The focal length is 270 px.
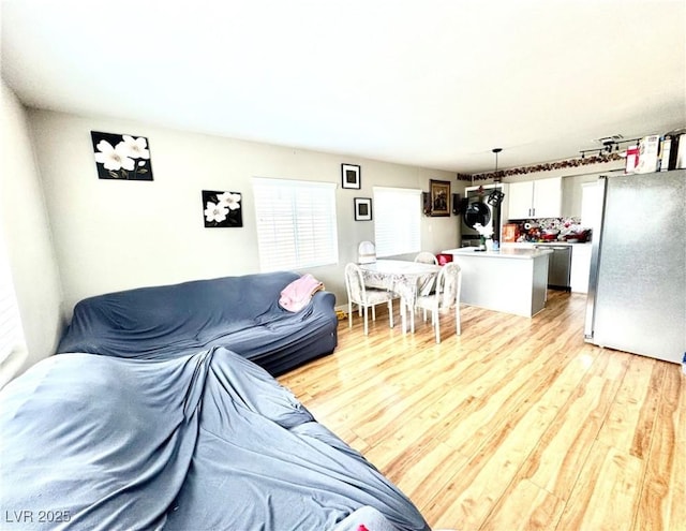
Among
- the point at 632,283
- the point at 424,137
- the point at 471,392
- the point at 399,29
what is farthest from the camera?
the point at 424,137

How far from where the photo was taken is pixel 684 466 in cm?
150

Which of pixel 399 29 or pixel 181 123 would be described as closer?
pixel 399 29

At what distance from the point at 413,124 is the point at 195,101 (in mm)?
2113

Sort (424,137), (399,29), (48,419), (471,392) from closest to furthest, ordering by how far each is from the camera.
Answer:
(48,419) < (399,29) < (471,392) < (424,137)

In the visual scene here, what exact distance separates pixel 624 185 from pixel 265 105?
340cm

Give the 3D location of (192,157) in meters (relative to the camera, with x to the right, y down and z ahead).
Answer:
(-1.63, -1.17, 2.96)

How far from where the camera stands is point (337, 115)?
8.60ft

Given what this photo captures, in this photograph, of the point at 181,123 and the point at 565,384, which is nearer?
the point at 565,384

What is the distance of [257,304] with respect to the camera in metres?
3.07

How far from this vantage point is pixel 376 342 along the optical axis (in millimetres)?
3238

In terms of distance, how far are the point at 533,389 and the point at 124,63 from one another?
3.72m

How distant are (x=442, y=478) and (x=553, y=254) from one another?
16.8 feet

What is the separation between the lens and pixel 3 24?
1.34 m

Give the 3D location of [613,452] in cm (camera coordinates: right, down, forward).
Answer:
(160, 110, 161)

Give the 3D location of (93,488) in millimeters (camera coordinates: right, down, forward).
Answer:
(-720, 644, 790)

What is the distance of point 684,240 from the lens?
92.1 inches

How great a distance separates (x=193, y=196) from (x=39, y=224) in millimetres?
1211

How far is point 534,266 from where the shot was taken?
3682 mm

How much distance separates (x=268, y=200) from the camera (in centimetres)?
354

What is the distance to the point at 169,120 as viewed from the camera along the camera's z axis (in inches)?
103

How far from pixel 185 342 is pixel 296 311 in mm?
1075

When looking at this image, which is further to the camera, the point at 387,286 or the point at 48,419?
the point at 387,286
